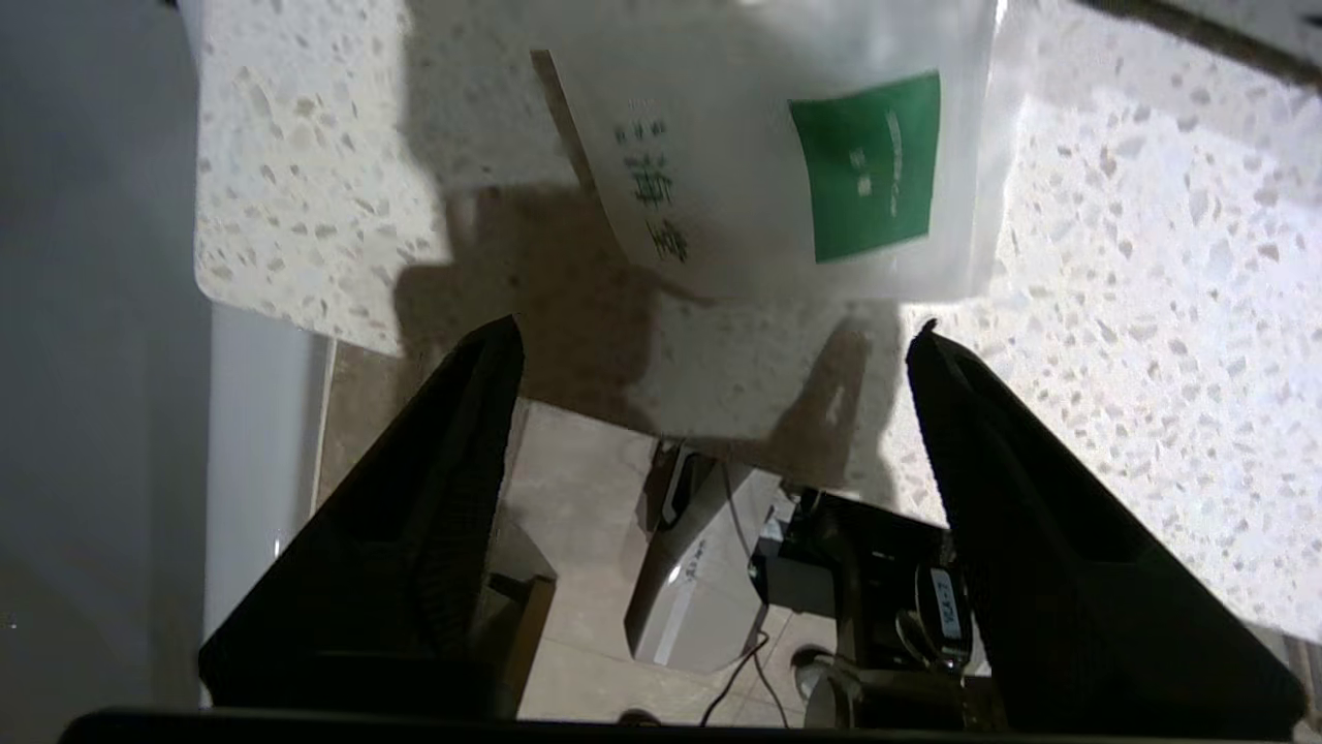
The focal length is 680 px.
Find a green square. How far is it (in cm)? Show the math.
Location: (864, 130)
Endpoints: (864, 91), (890, 244)
Span in the image = √((890 − 864)² + (244 − 91)²) = 155 px
Real span ≈ 2.7 cm
Distance from the camera = focal length × real span / span in the image = 680 × 2.7 / 155 = 11.8 cm
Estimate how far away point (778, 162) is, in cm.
11.2
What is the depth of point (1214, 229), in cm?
14.2
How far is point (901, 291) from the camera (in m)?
0.14
